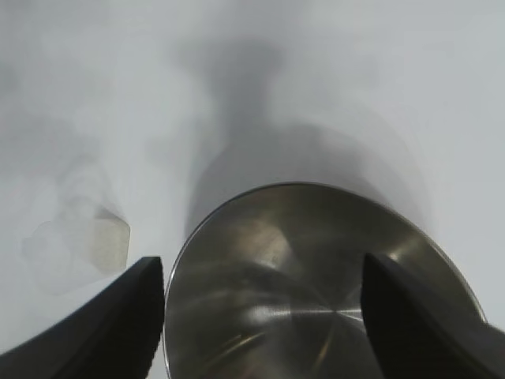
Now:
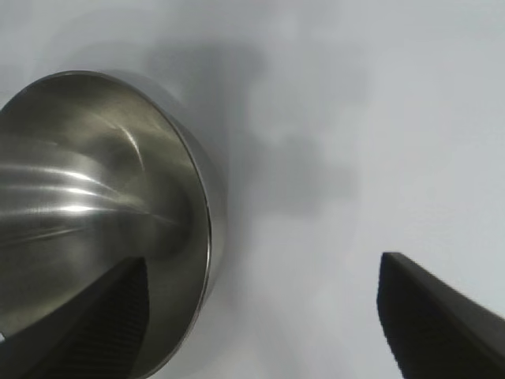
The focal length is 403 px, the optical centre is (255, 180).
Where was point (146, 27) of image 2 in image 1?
[219, 111]
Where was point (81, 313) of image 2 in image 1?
on the gripper
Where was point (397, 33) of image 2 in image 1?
[464, 135]
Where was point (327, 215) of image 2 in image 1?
hidden
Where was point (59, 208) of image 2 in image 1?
hidden
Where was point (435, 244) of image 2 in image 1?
out of view
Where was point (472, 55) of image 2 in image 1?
out of view
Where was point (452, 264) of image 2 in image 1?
out of view
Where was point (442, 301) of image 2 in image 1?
on the gripper
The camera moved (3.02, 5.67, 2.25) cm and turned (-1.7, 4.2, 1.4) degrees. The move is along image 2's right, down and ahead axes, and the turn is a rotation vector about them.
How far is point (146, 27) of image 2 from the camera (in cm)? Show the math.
In image 1: (219, 111)
Lens distortion: small
Corrected for the turn = (219, 111) rotated by (1.7, -4.2, -1.4) degrees = (187, 99)
Disparity in y = 99 - 27 = 72 px
Pixels from centre = 99 - 180 = -81 px
Depth = (focal length * move down - pixels from centre * move ahead) / disparity = (403 * 5.67 - (-81) * 2.25) / 72 = (2285.01 - (-182.25)) / 72 = 2467.26 / 72 = 34.3 cm
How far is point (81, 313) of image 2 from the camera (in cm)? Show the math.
In image 1: it moves with the camera, so can't triangulate
Depth by eye ~ 8.7 cm
